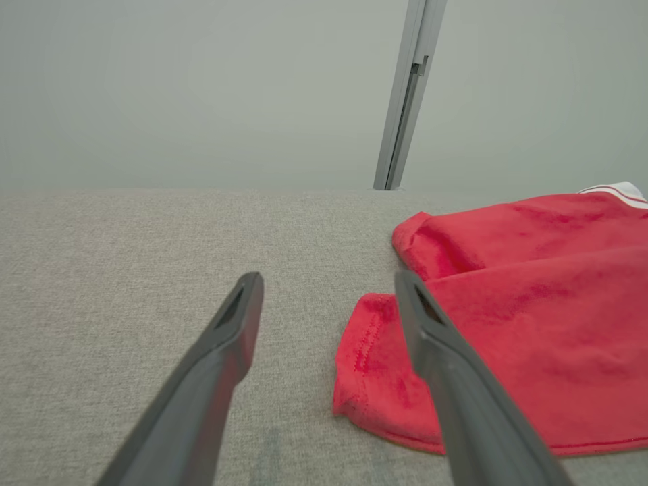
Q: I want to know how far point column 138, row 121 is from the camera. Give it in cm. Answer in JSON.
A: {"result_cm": 58.1}
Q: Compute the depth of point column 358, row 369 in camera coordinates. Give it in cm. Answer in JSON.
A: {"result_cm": 16.9}
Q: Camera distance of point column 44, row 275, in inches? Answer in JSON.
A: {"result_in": 9.0}
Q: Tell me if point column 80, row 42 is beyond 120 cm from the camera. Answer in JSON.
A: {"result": false}
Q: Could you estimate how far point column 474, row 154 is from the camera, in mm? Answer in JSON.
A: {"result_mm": 722}
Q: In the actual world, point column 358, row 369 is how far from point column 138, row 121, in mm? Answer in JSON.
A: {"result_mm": 599}
